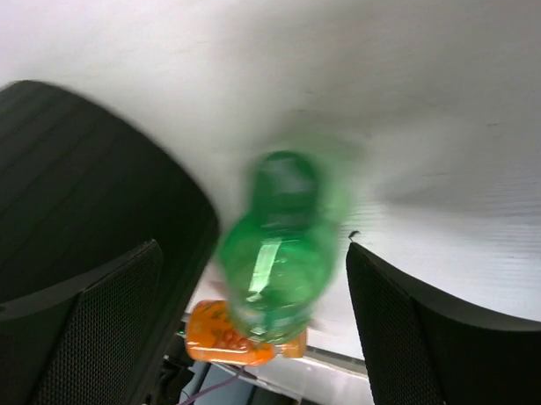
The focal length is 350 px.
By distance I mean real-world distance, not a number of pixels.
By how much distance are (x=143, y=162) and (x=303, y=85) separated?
106mm

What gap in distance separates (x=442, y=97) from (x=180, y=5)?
90 mm

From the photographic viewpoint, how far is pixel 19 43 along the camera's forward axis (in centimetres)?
16.6

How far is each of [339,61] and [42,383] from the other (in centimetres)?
11.5

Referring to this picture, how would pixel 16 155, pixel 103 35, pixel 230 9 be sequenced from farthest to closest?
pixel 16 155 → pixel 103 35 → pixel 230 9

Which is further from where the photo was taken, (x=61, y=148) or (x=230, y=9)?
(x=61, y=148)

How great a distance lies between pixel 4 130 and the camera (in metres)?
0.170

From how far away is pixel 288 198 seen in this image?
0.149 m

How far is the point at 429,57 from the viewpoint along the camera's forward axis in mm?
98

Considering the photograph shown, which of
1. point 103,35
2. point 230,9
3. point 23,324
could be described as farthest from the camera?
point 103,35

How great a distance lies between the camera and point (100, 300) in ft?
0.309

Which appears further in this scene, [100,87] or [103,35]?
[100,87]

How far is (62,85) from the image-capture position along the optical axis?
18.1cm

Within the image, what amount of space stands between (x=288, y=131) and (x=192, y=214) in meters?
0.096

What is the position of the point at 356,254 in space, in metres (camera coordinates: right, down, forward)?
(0.032, 0.019, 0.129)

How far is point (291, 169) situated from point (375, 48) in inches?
2.34

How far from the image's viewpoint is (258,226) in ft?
0.523

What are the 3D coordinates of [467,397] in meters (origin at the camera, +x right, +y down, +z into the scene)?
(0.036, 0.036, 0.062)

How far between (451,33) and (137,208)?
157 millimetres

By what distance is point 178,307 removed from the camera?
0.688ft

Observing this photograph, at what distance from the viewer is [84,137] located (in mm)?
176

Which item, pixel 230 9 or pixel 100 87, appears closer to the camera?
pixel 230 9

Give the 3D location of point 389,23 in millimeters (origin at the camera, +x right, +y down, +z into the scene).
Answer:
(33, -49, 95)
